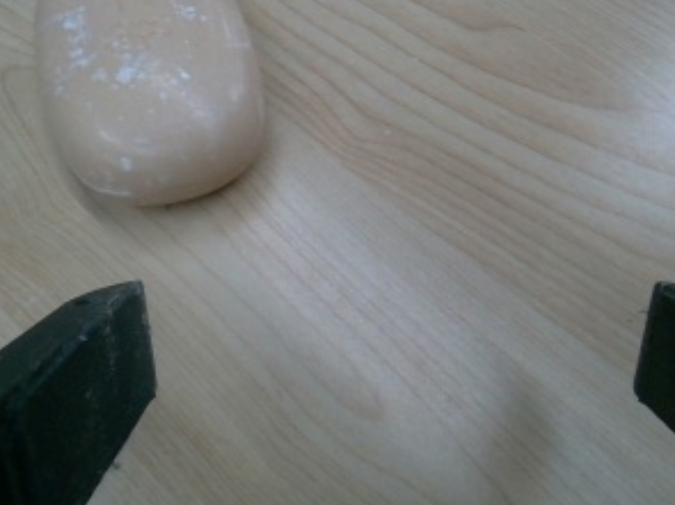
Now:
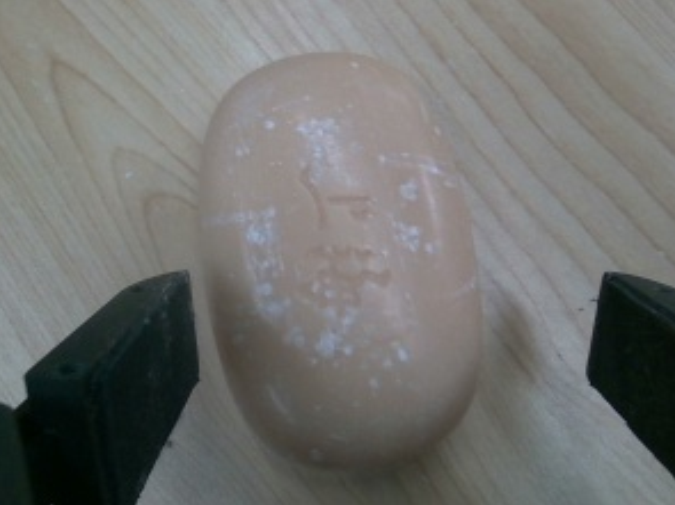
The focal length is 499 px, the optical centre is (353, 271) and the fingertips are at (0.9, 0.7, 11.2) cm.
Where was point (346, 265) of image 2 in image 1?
[138, 30]
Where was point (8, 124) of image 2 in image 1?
out of view
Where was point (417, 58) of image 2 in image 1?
out of view
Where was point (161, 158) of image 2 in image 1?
[17, 45]
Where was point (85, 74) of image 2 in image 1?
out of view
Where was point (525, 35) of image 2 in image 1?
out of view
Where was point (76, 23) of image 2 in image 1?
out of view
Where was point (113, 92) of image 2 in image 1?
out of view
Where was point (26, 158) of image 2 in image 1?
out of view
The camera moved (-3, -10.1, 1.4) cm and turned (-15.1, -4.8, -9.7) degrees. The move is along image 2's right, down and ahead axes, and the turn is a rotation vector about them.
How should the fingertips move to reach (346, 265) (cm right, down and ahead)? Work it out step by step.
Match in image 1: (138, 30)
Lens distortion: small
Without the rotation = (138, 30) rotated by (15.1, 4.8, 9.7) degrees = (211, -186)
Parallax in y = -186 − 265 = -451 px
Pixels from centre = -186 − 271 = -457 px
Depth = (focal length × move down − pixels from centre × move ahead) / parallax = (499 × (-10.1) − (-457) × 1.4) / (-451) = (-5039.9 − (-639.8)) / (-451) = -4400.1 / (-451) = 9.8 cm
Right of the camera = (x − centre x) × depth / focal length = (346 − 353) × 9.8 / 499 = -0.1 cm
Down from the camera = (y − centre y) × depth / focal length = (265 − 271) × 9.8 / 499 = -0.1 cm
Offset = (right, down, depth) − fingertips = (-0.1, -0.1, 9.8) − (0.9, 0.7, 11.2) = (-1.0, -0.8, -1.4) cm
Between the fingers? maybe
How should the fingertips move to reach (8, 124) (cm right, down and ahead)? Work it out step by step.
Match in image 1: out of view, so can't triangulate
Depth by eye ≈ 12.9 cm
Right of the camera = (x − centre x) × depth / focal length = (8 − 353) × 12.9 / 499 = -8.9 cm
Down from the camera = (y − centre y) × depth / focal length = (124 − 271) × 12.9 / 499 = -3.8 cm
Offset = (right, down, depth) − fingertips = (-8.9, -3.8, 12.9) − (0.9, 0.7, 11.2) = (-9.8, -4.5, 1.7) cm
Between the fingers? no
